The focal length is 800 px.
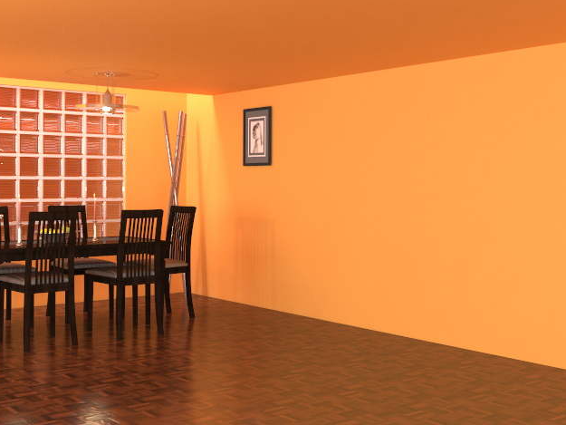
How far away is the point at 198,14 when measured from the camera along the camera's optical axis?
353 cm

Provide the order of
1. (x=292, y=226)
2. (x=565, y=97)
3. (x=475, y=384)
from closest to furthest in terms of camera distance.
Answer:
(x=475, y=384) → (x=565, y=97) → (x=292, y=226)

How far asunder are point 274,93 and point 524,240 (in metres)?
2.48

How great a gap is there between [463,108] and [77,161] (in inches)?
131

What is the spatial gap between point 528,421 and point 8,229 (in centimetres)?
387

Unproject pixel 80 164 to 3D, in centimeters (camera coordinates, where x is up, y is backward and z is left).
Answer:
(39, -659, 165)

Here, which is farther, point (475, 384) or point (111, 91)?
point (111, 91)

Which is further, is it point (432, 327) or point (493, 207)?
point (432, 327)

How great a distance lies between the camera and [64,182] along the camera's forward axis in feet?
21.3

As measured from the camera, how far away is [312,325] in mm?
5505

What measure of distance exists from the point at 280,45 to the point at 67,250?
189 cm

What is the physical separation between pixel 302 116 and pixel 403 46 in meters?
1.65

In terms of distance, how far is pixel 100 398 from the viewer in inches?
145

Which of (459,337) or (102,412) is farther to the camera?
(459,337)

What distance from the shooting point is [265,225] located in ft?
20.5

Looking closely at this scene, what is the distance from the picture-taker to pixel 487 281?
4.58m

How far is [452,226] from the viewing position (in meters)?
4.78

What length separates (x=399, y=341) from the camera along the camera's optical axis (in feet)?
16.3

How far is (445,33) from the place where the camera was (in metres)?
3.92

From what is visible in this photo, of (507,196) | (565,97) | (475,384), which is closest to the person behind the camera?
(475,384)

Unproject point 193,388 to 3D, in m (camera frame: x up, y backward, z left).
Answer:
(-0.83, -3.84, 0.42)

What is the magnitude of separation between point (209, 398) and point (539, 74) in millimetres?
2406

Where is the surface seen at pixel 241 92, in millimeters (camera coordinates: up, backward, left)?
(969, -6485, 337)
